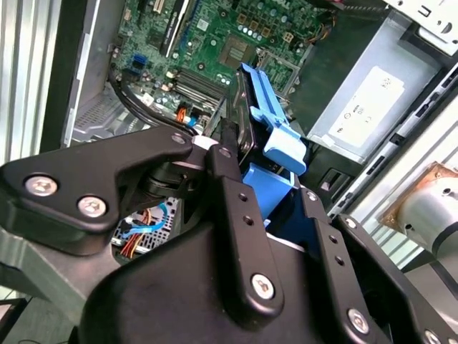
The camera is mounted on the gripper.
<question>What does the processor chip at <237, 51> measure across? Report lengths in inches.</question>
<answer>Roughly 1.6 inches.</answer>
<question>What's the camera depth reading for the processor chip at <237, 51>? Report lengths in inches.</question>
<answer>Roughly 15.6 inches.</answer>
